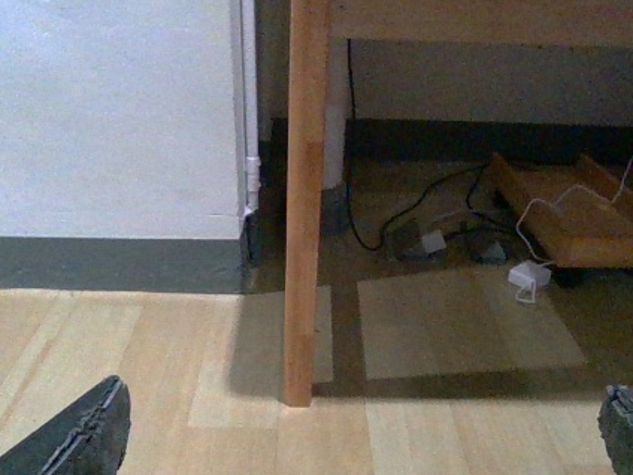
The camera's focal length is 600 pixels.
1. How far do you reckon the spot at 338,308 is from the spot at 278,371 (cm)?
It comes to 18.6 cm.
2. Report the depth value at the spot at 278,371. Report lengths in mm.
Around 866 mm.
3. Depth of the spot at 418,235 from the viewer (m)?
1.237 m or so.
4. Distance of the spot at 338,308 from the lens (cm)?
Around 100.8 cm.
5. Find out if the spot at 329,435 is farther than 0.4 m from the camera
Yes.
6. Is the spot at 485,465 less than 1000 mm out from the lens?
Yes.
